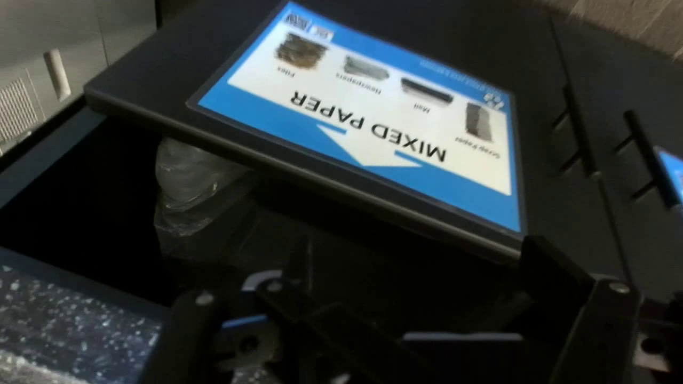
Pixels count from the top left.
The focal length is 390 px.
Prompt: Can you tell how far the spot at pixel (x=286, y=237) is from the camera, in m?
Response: 0.384 m

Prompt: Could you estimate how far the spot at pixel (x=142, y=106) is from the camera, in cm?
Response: 28.7 cm

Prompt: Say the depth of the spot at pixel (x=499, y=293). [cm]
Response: 36.5 cm

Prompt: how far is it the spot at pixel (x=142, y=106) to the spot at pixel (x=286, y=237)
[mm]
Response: 171 mm

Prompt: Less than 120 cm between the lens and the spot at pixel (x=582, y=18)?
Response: yes

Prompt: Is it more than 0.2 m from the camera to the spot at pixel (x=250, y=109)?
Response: yes

